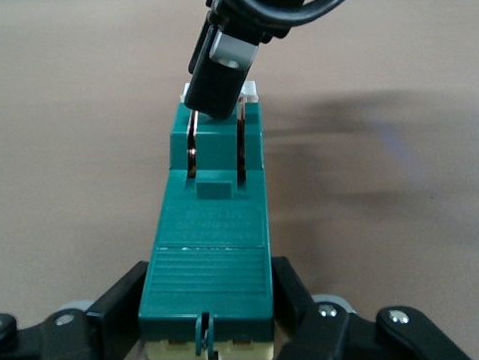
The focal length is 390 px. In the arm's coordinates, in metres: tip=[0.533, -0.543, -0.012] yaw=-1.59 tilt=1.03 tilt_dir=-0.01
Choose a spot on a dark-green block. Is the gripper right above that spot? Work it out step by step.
Dark-green block: pixel (210, 235)
Spot straight below the gripper: (212, 276)
Error right in the picture ≈ 0.002 m
Error up in the picture ≈ -0.005 m, ignoring height (the point only appears above the landing spot because of the viewpoint)
Picture right, in the arm's axes = (cos(yaw), sin(yaw)) = (cos(-1.59), sin(-1.59)) = (-0.019, -1.000)
Picture up, in the arm's axes = (-sin(yaw), cos(yaw)) = (1.000, -0.019)
Move = error right × picture right + error up × picture up = 0.002 × (-0.019, -1.000) + (-0.005) × (1.000, -0.019) = (-0.005, -0.002) m
Goal = tip + move = (0.533, -0.543) + (-0.005, -0.002) = (0.528, -0.545) m
Length of the move = √((-0.005)² + (-0.002)²) = 0.005 m
Lined up (within 0.02 m)? 0.005 < 0.02, so yes
